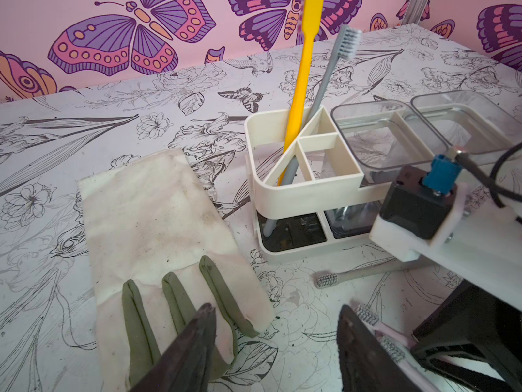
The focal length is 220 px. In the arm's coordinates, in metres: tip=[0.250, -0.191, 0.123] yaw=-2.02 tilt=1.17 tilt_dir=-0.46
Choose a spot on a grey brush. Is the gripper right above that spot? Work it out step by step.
Grey brush: at (347, 41)
Spot straight below the gripper: (273, 351)
Gap right in the picture ≈ 0.052 m
Gap up in the picture ≈ 0.166 m
Picture right, in the arm's axes = (cos(yaw), sin(yaw)) = (cos(-2.02), sin(-2.02)) = (-0.434, -0.901)
Picture up, in the arm's axes = (-sin(yaw), cos(yaw)) = (0.901, -0.434)
Move = gap right × picture right + gap up × picture up = 0.052 × (-0.434, -0.901) + 0.166 × (0.901, -0.434) = (0.127, -0.119) m
Target = tip + move = (0.250, -0.191) + (0.127, -0.119) = (0.377, -0.310) m
Distance to move = √(0.127² + (-0.119)²) = 0.174 m
Lined up (within 0.02 m)? 0.174 ≥ 0.02, so no
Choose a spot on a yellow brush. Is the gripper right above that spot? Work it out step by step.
Yellow brush: at (308, 48)
Spot straight below the gripper: (273, 351)
Gap right in the picture ≈ 0.021 m
Gap up in the picture ≈ 0.151 m
Picture right, in the arm's axes = (cos(yaw), sin(yaw)) = (cos(-2.02), sin(-2.02)) = (-0.434, -0.901)
Picture up, in the arm's axes = (-sin(yaw), cos(yaw)) = (0.901, -0.434)
Move = gap right × picture right + gap up × picture up = 0.021 × (-0.434, -0.901) + 0.151 × (0.901, -0.434) = (0.127, -0.084) m
Target = tip + move = (0.250, -0.191) + (0.127, -0.084) = (0.377, -0.275) m
Distance to move = √(0.127² + (-0.084)²) = 0.152 m
Lined up (within 0.02 m)? 0.152 ≥ 0.02, so no
